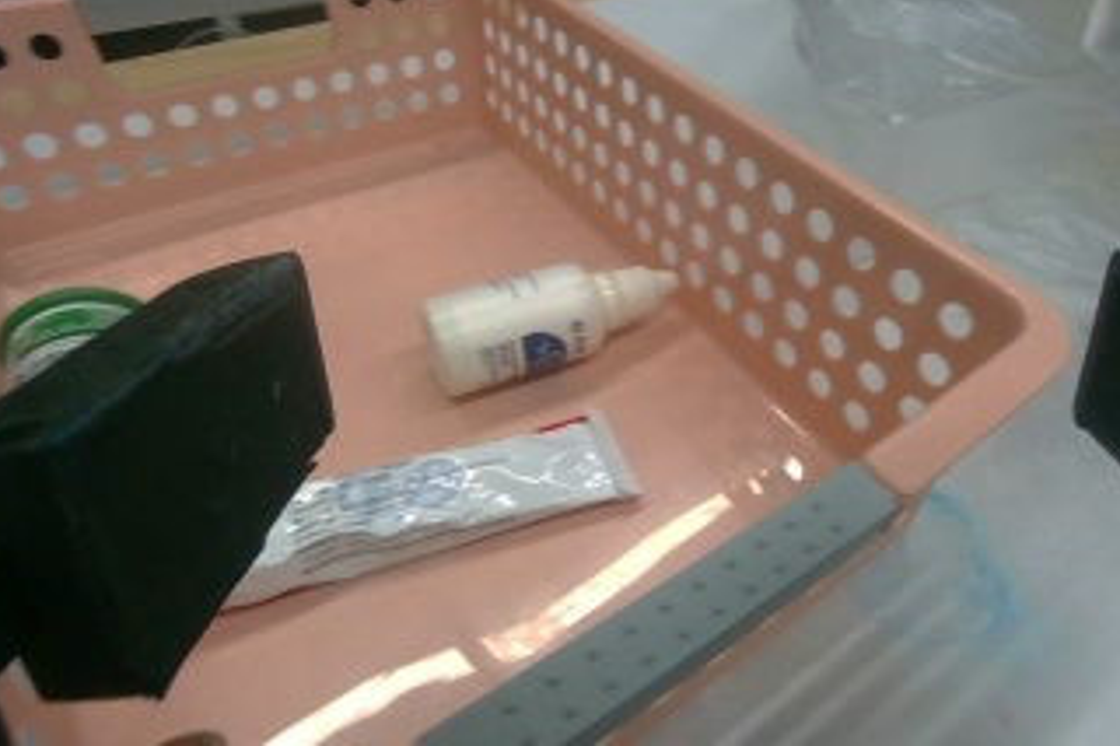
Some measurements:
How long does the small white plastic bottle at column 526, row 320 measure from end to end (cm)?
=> ~8.3 centimeters
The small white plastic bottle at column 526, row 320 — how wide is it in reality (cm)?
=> ~2.8 centimeters
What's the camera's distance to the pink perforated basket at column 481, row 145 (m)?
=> ~0.349 meters
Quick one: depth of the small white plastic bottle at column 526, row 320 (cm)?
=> ~22.8 centimeters
